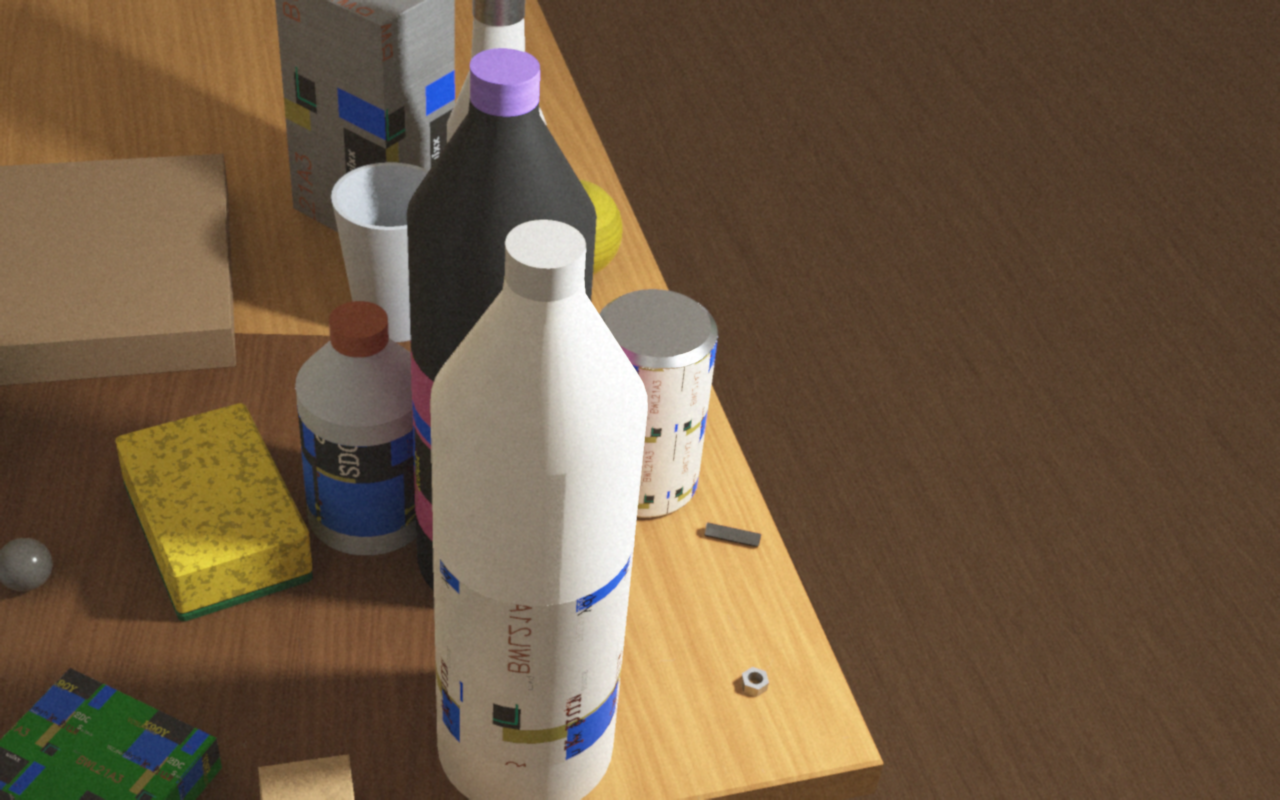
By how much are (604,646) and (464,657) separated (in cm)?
6.2

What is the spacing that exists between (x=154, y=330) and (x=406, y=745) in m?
0.325

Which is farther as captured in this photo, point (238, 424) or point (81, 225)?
point (81, 225)

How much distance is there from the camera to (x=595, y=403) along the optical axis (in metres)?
0.631

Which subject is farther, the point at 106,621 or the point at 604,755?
the point at 106,621

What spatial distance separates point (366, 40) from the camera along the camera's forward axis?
99.3cm

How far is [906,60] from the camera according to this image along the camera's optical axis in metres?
2.923

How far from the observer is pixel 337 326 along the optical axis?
2.712ft

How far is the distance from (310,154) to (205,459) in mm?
278

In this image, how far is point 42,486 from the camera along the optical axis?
3.025 ft

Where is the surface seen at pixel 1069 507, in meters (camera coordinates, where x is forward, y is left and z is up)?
(2.104, -0.556, -0.139)

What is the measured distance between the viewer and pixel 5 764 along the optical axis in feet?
2.478

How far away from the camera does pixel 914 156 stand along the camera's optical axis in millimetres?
2692

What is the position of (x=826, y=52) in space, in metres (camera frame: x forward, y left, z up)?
(2.924, -0.336, 0.625)

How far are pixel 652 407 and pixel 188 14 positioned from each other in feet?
2.168

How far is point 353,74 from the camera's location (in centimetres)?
101.8

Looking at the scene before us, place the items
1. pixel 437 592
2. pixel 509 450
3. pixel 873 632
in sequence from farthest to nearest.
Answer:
pixel 873 632 > pixel 437 592 > pixel 509 450
